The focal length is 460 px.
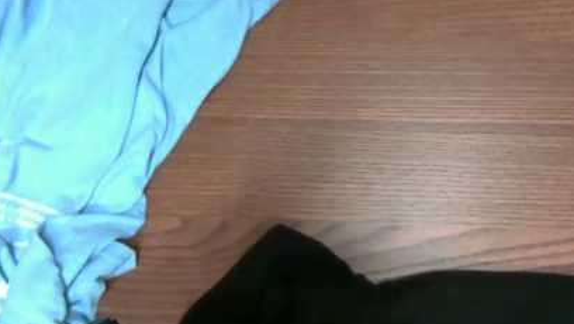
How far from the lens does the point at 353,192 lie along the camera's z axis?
39.4cm

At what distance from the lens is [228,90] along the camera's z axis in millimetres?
420

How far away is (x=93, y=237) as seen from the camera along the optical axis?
38.5cm

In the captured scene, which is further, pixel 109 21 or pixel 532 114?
pixel 109 21

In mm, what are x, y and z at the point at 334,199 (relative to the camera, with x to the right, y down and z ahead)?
(42, 33, 395)

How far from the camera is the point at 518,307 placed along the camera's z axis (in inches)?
14.18

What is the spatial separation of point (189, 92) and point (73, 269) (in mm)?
170

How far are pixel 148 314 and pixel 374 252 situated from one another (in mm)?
199

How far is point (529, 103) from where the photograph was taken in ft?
1.270

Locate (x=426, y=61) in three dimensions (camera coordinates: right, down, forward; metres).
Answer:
(0.127, -0.091, 0.404)

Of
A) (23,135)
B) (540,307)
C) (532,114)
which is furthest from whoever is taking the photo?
(23,135)

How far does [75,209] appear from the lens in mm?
403

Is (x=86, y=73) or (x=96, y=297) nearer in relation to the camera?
(x=96, y=297)

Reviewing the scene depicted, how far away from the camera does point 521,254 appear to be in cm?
36.9

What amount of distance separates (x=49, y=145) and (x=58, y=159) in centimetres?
1.5

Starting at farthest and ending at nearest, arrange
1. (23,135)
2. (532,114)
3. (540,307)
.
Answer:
(23,135), (532,114), (540,307)

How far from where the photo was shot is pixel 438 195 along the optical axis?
38.5cm

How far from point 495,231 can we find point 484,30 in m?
0.183

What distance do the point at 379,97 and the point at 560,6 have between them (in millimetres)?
191

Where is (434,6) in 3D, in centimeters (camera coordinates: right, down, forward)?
(13.5, -14.3, 41.1)

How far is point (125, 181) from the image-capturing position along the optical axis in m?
0.405

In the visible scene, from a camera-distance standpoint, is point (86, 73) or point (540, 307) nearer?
point (540, 307)

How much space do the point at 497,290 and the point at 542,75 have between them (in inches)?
7.76
